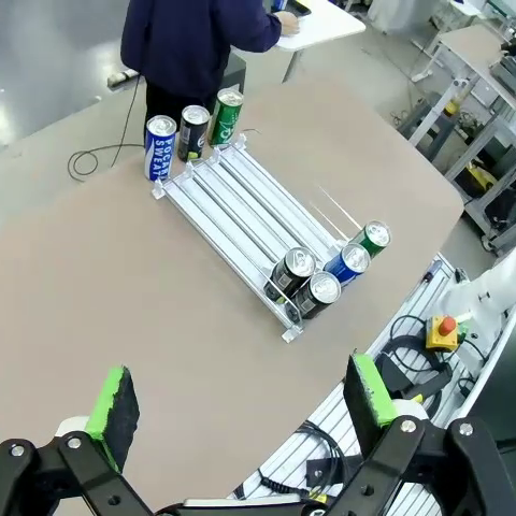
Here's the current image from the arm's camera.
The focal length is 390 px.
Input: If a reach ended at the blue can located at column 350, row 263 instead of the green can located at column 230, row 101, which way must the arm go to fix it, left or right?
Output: left
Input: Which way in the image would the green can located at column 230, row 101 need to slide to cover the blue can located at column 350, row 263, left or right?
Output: right
